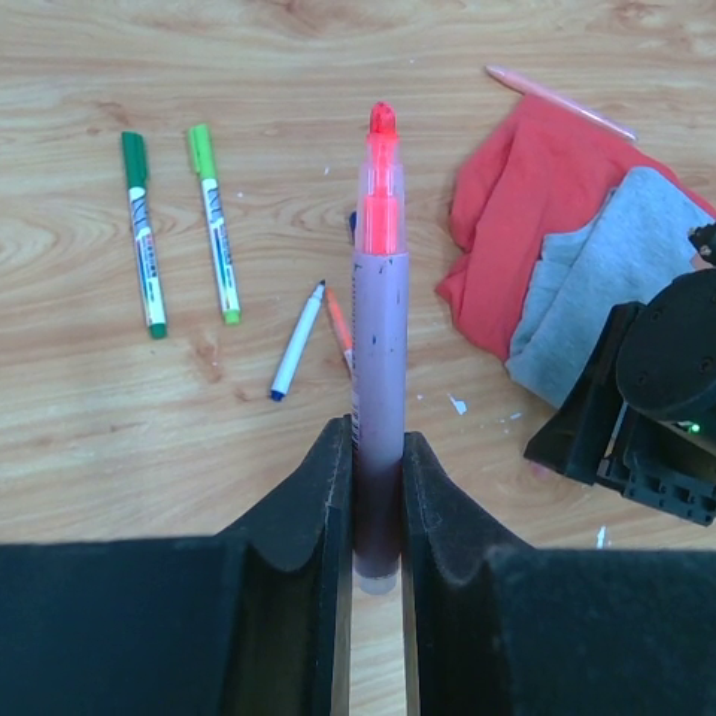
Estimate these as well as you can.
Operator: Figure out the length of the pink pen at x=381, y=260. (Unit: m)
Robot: 0.100 m
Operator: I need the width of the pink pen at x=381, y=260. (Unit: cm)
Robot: 1.0 cm
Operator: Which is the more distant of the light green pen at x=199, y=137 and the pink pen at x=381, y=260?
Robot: the light green pen
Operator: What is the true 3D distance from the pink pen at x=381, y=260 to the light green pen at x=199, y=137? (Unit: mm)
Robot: 335 mm
